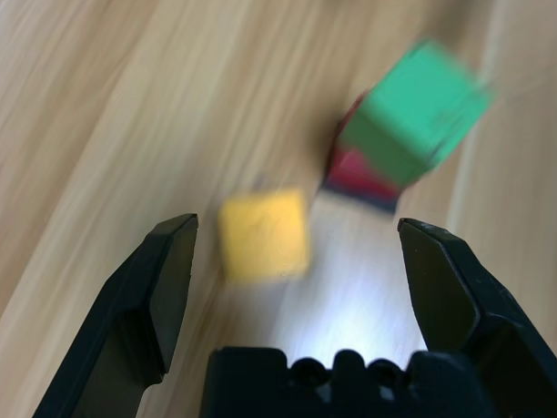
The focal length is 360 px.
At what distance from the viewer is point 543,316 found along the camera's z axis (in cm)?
20.3

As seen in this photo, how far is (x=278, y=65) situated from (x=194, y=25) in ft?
0.199

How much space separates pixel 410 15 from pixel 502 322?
0.236 m

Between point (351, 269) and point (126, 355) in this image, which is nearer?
point (126, 355)

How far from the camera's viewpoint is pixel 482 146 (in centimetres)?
22.6

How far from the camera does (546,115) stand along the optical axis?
235mm

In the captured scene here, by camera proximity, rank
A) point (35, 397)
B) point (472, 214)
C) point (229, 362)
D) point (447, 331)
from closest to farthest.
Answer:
point (229, 362) < point (447, 331) < point (35, 397) < point (472, 214)

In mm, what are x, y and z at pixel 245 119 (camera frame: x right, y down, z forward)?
(-20, -54, 219)

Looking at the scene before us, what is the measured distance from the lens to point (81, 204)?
0.655 feet

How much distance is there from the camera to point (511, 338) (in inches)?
2.91

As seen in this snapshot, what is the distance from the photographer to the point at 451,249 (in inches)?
3.78

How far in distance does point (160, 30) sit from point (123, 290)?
204 millimetres

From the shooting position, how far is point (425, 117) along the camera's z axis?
0.137m

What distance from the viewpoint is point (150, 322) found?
0.077 m

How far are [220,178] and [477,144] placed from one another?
0.530 ft

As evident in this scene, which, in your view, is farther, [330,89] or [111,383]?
[330,89]

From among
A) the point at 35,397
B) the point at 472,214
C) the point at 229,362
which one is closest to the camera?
the point at 229,362

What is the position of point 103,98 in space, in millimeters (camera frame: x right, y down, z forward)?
(-106, -66, 215)

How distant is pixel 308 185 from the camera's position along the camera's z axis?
0.698ft

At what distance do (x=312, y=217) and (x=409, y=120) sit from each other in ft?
0.283

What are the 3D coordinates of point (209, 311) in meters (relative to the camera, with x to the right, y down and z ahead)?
(-0.037, 0.055, 0.192)

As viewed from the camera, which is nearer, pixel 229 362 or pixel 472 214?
pixel 229 362

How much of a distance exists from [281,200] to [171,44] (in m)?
0.135
